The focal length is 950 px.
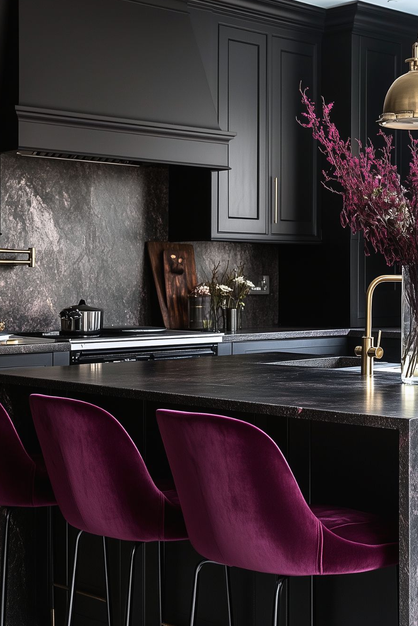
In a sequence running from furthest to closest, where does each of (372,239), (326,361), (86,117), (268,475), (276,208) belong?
(276,208) > (86,117) > (326,361) > (372,239) > (268,475)

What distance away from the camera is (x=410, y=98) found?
9.66 ft

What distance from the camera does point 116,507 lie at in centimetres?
222

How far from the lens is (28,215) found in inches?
197

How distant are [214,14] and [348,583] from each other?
3944mm

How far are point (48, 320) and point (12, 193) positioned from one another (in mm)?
692

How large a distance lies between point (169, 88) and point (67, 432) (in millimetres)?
3183

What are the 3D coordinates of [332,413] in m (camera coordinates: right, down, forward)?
(0.27, 0.22, 2.03)

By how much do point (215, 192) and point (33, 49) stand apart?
137cm

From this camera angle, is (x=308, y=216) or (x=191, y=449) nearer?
(x=191, y=449)

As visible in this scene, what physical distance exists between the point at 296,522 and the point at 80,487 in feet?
2.03

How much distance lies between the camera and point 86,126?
468cm

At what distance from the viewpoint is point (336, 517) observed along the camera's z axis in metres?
2.19

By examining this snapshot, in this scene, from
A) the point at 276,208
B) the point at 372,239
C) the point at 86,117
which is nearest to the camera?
the point at 372,239

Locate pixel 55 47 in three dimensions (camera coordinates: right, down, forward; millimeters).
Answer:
(-738, -1279, 4622)

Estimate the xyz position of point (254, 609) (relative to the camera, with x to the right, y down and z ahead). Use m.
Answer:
(0.12, 0.79, 2.51)

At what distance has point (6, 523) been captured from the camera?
268cm

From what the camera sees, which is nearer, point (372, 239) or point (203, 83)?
point (372, 239)

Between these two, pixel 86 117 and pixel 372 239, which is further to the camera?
pixel 86 117

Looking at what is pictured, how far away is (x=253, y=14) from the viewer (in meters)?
5.60

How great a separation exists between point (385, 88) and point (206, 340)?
7.19ft

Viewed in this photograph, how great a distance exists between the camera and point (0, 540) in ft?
10.1

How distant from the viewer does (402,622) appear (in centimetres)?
192
